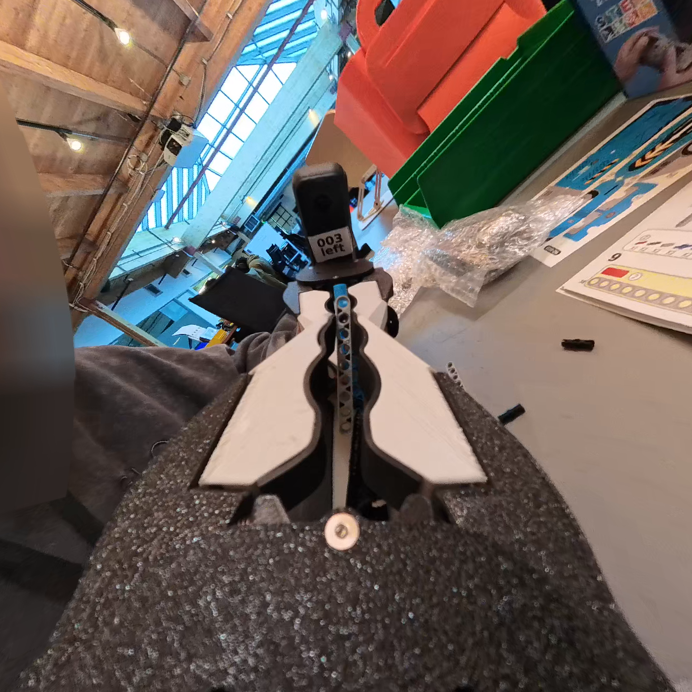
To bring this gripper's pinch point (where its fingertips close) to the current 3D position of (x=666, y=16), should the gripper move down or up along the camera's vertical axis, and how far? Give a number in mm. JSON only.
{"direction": "up", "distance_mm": 248}

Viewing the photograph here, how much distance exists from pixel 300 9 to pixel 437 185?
707.4cm

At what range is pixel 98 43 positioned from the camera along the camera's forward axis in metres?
2.911

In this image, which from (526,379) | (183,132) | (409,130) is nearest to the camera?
(526,379)

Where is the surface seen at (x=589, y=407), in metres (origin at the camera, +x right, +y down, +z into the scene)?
(0.130, 0.033, 0.155)

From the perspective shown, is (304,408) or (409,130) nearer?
(304,408)

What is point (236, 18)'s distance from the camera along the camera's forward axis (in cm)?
364.3

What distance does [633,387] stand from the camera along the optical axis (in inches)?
5.77

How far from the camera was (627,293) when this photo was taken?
0.573 ft

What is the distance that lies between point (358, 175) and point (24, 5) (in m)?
3.500

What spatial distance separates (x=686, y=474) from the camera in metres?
0.115

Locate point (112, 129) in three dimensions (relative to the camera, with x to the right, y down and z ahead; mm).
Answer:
(-2976, -2764, 3708)

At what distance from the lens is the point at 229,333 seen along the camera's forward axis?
126.93 inches

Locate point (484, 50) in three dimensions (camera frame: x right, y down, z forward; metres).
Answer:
(0.223, -0.476, 0.468)

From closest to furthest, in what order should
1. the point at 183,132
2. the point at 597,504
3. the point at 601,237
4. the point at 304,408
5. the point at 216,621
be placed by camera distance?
the point at 216,621, the point at 304,408, the point at 597,504, the point at 601,237, the point at 183,132

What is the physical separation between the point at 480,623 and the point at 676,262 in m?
0.225

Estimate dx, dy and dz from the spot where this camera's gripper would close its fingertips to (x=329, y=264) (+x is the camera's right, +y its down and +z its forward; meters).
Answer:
(-0.016, -0.065, 0.132)

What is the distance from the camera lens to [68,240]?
429.5 centimetres

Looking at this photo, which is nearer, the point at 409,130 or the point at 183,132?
the point at 409,130

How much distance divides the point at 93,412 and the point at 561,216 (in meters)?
0.505

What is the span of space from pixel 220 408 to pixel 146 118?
5.174 meters

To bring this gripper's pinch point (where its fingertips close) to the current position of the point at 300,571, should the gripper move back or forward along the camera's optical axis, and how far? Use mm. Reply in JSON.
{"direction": "back", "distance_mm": 106}

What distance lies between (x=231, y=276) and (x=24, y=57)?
3101 millimetres

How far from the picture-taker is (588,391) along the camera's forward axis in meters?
0.161

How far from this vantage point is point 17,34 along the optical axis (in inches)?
93.33

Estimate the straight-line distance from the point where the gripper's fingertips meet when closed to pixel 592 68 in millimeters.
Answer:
428

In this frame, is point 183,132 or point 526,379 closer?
point 526,379
